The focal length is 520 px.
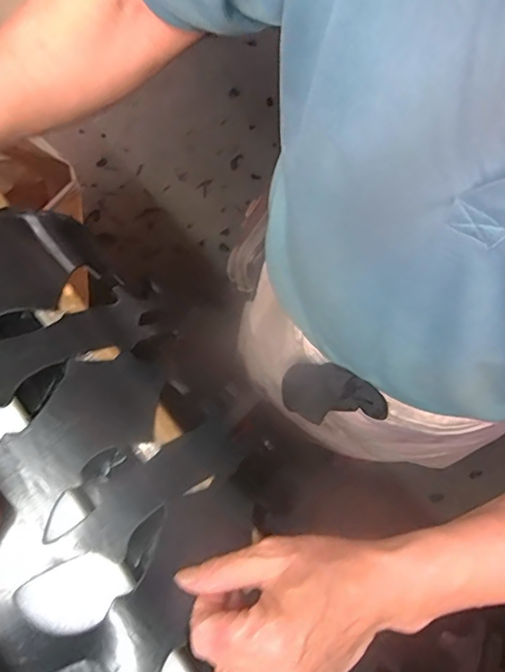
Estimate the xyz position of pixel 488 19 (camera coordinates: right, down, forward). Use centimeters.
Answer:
(8.3, -11.2, 18.3)

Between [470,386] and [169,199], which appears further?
[169,199]

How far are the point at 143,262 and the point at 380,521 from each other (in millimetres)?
889

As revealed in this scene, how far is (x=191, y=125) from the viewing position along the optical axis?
1.535 m

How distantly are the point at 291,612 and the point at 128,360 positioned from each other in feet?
0.692

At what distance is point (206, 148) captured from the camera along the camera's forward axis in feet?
5.003

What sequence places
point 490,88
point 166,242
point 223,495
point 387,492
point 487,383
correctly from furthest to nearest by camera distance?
point 166,242 → point 387,492 → point 223,495 → point 487,383 → point 490,88

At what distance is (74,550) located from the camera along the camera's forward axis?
34.0 cm

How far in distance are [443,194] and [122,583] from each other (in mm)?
298

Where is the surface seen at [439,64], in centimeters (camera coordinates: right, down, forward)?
(7.5, -10.9, 20.8)

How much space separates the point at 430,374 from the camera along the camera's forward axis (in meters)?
0.360

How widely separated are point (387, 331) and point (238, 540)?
0.177 metres

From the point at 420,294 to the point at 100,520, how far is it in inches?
9.99

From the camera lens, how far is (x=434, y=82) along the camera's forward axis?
213 millimetres

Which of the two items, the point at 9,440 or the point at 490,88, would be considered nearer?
the point at 490,88

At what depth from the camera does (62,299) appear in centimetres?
41.0

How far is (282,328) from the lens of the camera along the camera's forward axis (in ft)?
1.681

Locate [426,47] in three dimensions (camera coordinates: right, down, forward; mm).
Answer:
(71, -118, 211)

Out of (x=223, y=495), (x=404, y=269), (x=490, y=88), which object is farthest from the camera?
(x=223, y=495)

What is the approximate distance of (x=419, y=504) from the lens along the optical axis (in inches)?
47.79

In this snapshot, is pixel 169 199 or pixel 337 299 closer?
pixel 337 299

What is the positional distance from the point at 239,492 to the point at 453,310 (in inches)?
7.77

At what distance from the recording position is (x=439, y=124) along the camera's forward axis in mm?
218
